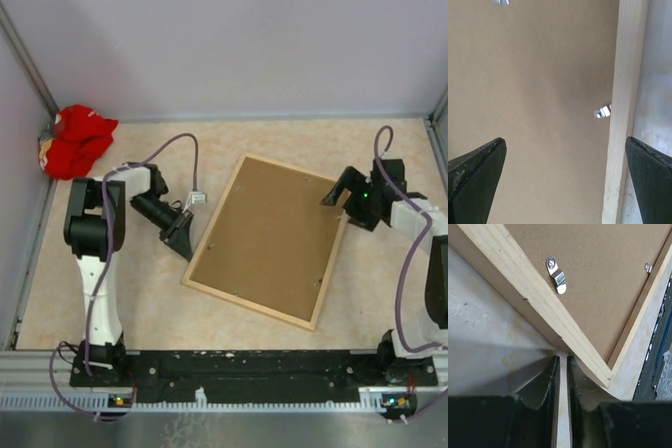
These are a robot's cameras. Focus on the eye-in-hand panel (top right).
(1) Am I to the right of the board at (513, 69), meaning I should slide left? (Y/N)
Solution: Y
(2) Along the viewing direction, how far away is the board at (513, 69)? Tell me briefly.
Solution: 22.6 centimetres from the camera.
